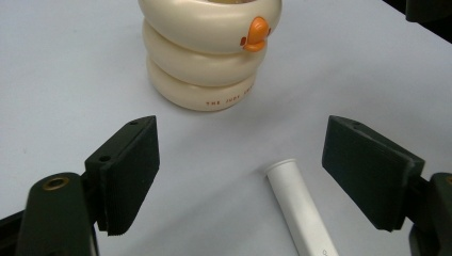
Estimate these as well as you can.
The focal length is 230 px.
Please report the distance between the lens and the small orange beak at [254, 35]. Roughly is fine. 15 centimetres.
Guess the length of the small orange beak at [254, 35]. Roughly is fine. 2 centimetres.
